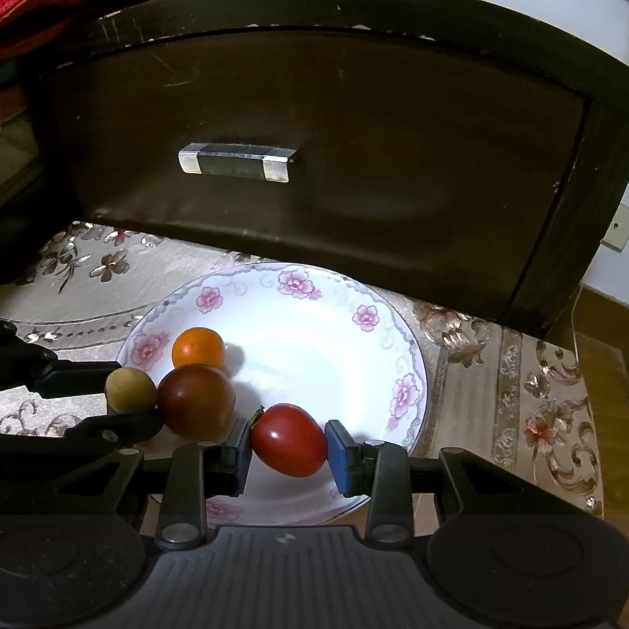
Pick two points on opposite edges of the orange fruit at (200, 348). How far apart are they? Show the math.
Physical size ≈ 3.2 cm
Edge pixels: (172, 346), (225, 350)
Size in pixels = √((225 - 172)² + (350 - 346)²) = 53 px
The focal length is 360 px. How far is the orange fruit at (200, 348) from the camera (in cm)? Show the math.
Distance = focal length × physical size / size in pixels = 360 × 3.2 / 53 = 21.7 cm
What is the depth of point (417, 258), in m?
0.248
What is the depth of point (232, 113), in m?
0.212
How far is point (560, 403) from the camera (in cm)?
19.8
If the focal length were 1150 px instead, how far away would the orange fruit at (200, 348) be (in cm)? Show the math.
Distance = focal length × physical size / size in pixels = 1150 × 3.2 / 53 = 69.4 cm
